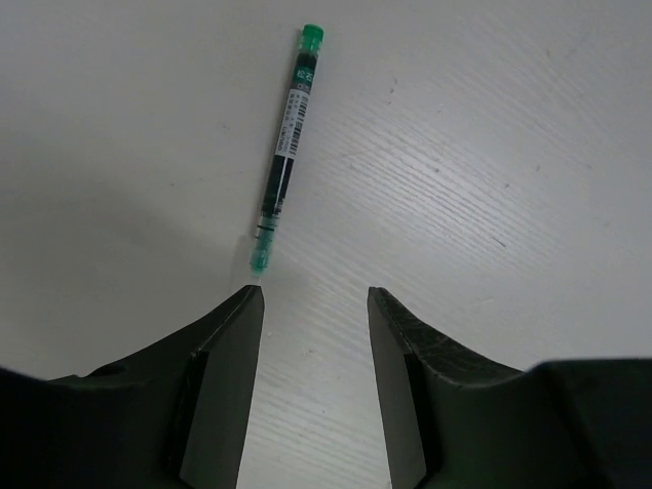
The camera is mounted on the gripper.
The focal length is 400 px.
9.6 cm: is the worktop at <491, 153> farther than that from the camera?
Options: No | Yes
Yes
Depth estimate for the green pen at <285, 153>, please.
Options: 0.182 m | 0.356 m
0.182 m
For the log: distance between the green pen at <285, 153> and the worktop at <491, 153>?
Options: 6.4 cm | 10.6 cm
10.6 cm
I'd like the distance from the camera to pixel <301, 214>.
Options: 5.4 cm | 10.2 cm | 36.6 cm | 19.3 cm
19.3 cm
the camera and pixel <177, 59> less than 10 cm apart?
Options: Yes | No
No
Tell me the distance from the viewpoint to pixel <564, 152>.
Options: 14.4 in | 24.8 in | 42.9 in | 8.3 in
8.3 in
